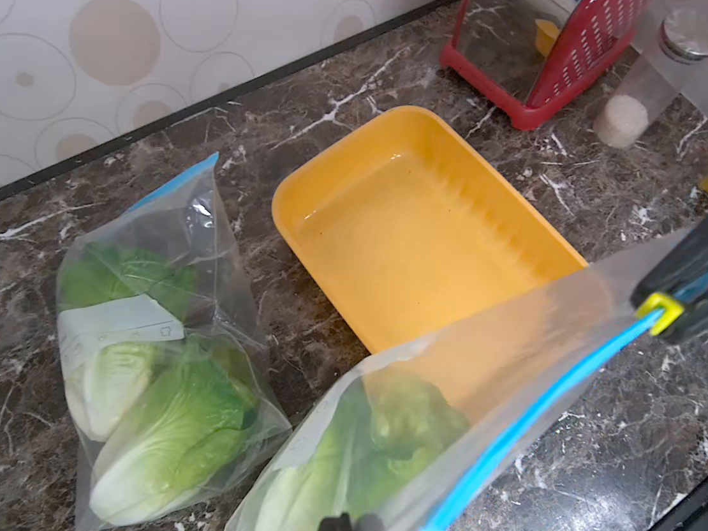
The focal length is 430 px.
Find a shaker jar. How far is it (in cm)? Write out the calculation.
Location: (687, 41)
Edges: (635, 61), (674, 97)
Apparent span = √((674 − 635)² + (97 − 61)²) = 53 px
Physical span ≈ 6.4 cm
Depth = focal length × physical span ÷ apparent span = 430 × 6.4 ÷ 53 = 51.9 cm
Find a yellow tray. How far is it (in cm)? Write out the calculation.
Location: (415, 235)
Edges: (330, 299), (499, 174)
Apparent span = √((499 − 330)² + (299 − 174)²) = 210 px
Physical span ≈ 24.6 cm
Depth = focal length × physical span ÷ apparent span = 430 × 24.6 ÷ 210 = 50.4 cm
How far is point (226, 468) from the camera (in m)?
0.375
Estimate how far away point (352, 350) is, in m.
0.503
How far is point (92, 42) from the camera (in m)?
0.514
